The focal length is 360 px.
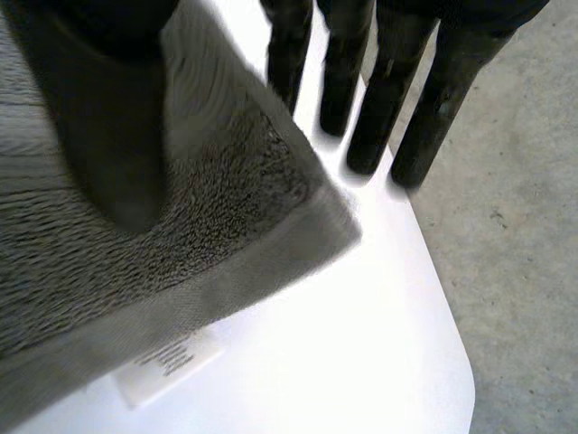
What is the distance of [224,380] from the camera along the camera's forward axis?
0.214m

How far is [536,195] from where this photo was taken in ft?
1.526

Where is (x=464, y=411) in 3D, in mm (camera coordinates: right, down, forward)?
(240, 265, 473)

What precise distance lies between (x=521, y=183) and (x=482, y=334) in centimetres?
22.9

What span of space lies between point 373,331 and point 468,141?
1.024ft

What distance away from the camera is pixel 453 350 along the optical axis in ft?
1.660

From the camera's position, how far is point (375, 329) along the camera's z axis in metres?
0.363

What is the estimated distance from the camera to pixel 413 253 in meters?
0.503

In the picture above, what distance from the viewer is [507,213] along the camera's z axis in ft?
1.599

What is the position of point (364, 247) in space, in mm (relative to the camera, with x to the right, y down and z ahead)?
(90, 38, 409)

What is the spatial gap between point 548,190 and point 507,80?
0.501 ft

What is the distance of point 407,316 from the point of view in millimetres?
429

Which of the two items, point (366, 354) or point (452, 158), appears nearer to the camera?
point (366, 354)

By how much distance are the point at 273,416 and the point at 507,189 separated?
0.433m

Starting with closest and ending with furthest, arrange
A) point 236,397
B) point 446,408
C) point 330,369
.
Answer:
1. point 236,397
2. point 330,369
3. point 446,408

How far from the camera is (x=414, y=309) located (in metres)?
0.450

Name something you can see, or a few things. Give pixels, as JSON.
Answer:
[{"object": "white label", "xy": [167, 365]}]

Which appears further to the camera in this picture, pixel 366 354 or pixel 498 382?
pixel 498 382
